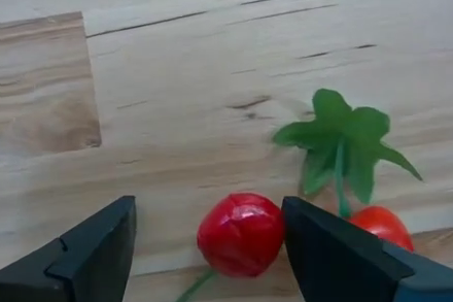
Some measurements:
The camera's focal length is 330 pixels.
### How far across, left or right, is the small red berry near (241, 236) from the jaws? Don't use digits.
Right: six millimetres.

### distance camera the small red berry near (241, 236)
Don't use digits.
Ninety-two millimetres.

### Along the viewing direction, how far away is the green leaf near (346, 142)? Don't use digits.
One hundred eight millimetres.

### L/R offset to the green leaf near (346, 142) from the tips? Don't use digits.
Right: forty-three millimetres.

